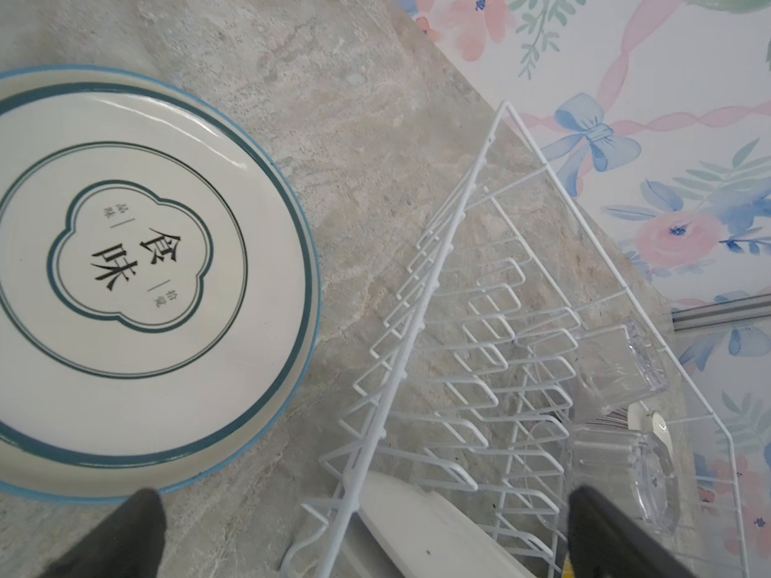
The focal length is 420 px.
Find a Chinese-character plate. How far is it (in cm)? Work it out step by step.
Position in the image: (76, 272)
Edge pixels: (75, 67), (75, 500)
Size in the image = 500 − 67 = 433 px
Real size ≈ 19.6 cm
Distance from the camera = focal length × real size / size in the image = 420 × 19.6 / 433 = 19.0 cm
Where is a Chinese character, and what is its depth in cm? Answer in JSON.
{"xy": [113, 254], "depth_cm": 21.9}
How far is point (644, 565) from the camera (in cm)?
6.9
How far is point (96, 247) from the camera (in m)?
0.215
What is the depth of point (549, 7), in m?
0.461
